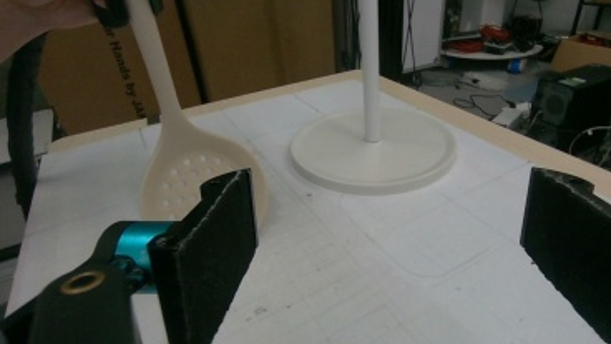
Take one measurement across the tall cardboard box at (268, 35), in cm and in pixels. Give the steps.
Actual span ≈ 75.3 cm
Edge pixels: (192, 39), (333, 32)
Apparent span = sqrt((333 - 192)^2 + (39 - 32)^2) = 141 px
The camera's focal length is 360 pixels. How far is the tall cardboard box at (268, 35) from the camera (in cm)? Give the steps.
Depth = focal length * actual span / apparent span = 360 * 75.3 / 141 = 192.3 cm
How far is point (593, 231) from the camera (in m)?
0.07
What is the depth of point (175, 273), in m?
0.06
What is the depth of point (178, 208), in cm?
28.9
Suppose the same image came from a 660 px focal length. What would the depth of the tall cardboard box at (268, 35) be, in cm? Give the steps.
Depth = focal length * actual span / apparent span = 660 * 75.3 / 141 = 352.5 cm
